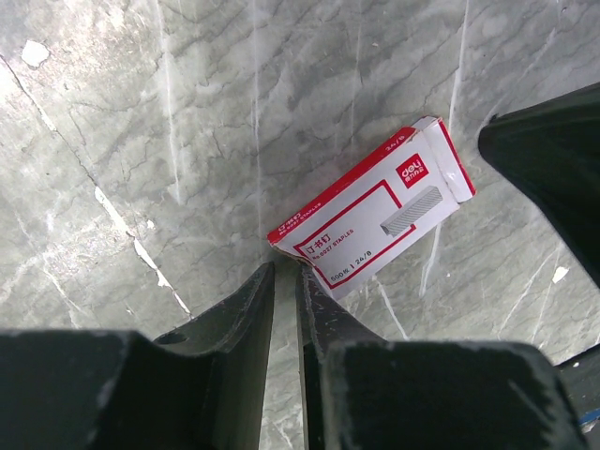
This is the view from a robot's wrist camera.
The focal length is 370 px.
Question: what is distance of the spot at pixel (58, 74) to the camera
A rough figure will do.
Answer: Approximately 11 centimetres.

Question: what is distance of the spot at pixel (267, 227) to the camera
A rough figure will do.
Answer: Approximately 14 centimetres.

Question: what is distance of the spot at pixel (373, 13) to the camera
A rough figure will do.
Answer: Approximately 12 centimetres.

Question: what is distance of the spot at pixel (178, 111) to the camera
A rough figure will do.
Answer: Approximately 12 centimetres.

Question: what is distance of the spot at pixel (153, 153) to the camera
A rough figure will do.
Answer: Approximately 12 centimetres.

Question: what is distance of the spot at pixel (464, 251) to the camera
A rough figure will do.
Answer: Approximately 17 centimetres.

